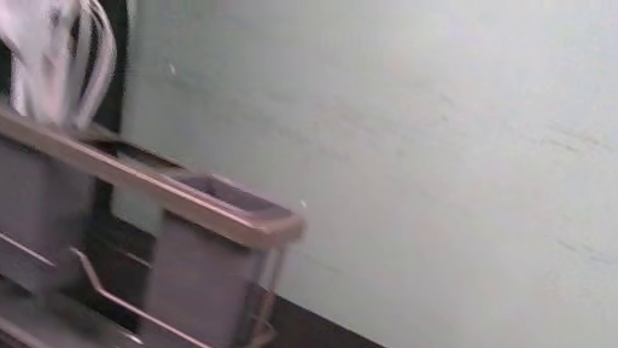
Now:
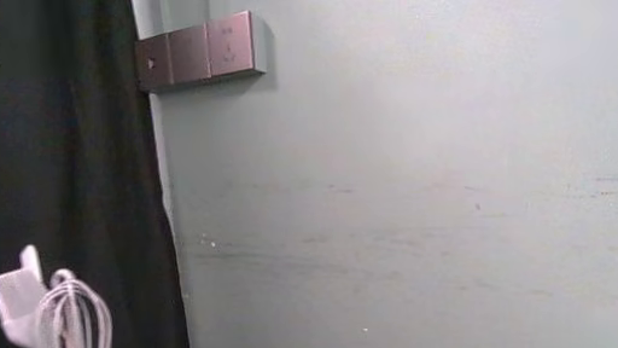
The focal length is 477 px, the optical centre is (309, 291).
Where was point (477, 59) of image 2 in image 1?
out of view
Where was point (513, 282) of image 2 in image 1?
[449, 197]
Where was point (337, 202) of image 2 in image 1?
[316, 67]
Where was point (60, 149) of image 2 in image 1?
out of view
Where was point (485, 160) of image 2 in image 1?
[468, 75]
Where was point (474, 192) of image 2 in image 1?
[447, 103]
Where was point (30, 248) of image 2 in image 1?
out of view
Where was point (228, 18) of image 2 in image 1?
out of view
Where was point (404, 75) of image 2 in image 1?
out of view
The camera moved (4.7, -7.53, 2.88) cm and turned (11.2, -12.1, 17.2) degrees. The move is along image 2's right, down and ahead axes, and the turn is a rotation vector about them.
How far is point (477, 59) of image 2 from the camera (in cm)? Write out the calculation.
In image 1: out of view, so can't triangulate
Depth by eye: about 64.0 cm
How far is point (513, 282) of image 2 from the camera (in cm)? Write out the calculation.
In image 1: (449, 197)
Lens distortion: small
Corrected for the turn = (449, 197) rotated by (-11.2, 12.1, -17.2) degrees = (537, 232)
Shift in y = 232 - 282 = -50 px
Pixels from centre = 232 - 291 = -59 px
Depth = (focal length * move down - pixels from centre * move ahead) / shift = (477 * (-7.53) - (-59) * 2.88) / (-50) = (-3591.81 - (-169.92)) / (-50) = -3421.89 / (-50) = 68.4 cm
